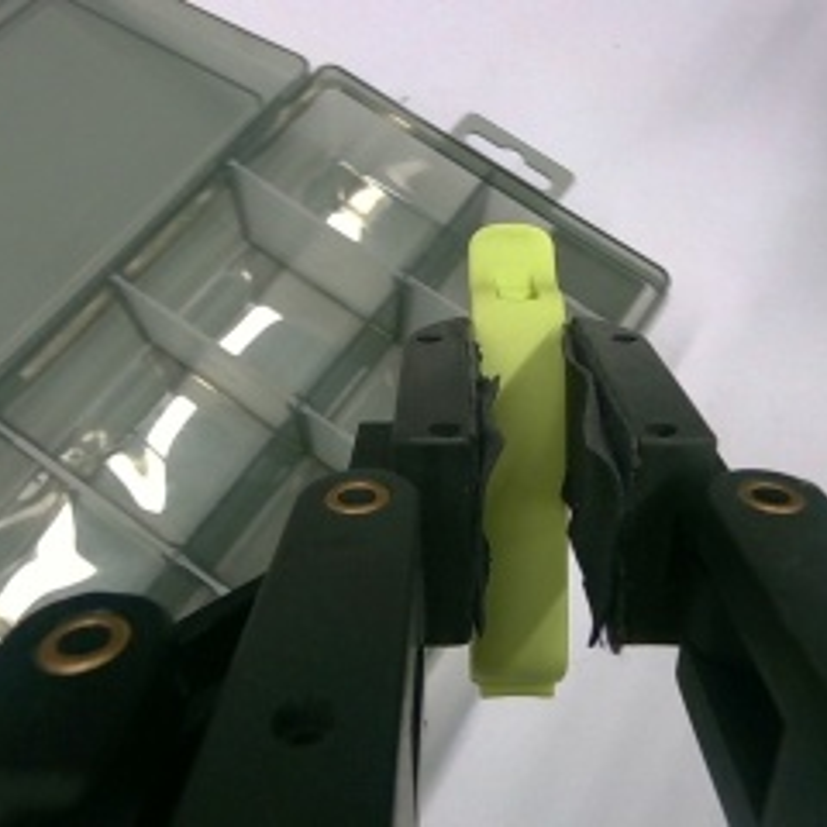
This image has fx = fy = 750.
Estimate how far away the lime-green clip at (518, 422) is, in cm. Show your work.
True span ≈ 6.4 cm
Edge pixels: (516, 225), (521, 694)
Apparent span = √((521 − 516)² + (694 − 225)²) = 469 px
Depth = focal length × true span / apparent span = 750 × 6.4 / 469 = 10.2 cm
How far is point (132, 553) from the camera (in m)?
0.22
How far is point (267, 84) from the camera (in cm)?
25.5
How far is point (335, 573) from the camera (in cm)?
6.3
